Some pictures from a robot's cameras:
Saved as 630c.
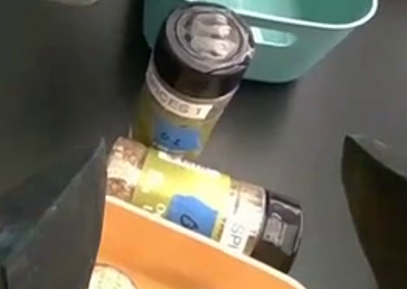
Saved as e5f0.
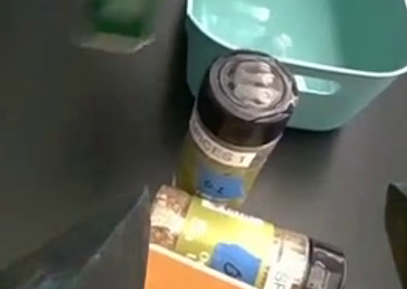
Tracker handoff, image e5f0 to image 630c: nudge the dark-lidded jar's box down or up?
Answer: up
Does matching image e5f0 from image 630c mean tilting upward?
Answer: yes
